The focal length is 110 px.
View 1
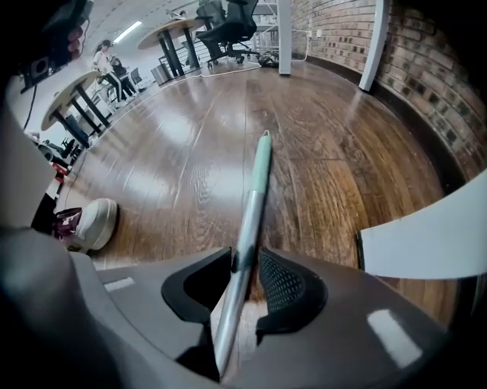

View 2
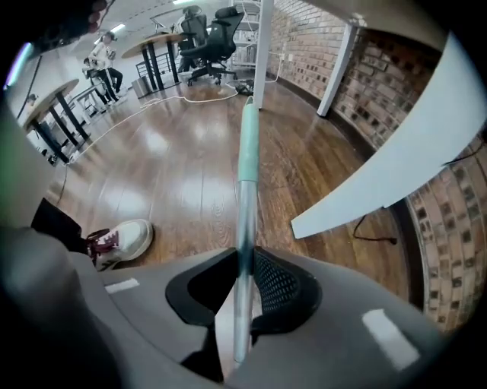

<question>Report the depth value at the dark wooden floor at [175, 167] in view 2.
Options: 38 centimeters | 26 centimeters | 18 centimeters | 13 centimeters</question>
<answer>38 centimeters</answer>
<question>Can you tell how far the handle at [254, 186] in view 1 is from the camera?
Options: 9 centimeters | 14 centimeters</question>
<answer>14 centimeters</answer>
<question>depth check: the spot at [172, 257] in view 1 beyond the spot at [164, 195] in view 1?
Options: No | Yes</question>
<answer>No</answer>
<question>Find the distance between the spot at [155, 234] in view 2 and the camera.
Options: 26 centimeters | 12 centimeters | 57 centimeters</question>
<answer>26 centimeters</answer>
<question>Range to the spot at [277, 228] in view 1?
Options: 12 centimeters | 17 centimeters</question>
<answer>12 centimeters</answer>
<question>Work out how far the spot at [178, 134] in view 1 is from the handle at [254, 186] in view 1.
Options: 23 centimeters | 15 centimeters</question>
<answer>23 centimeters</answer>
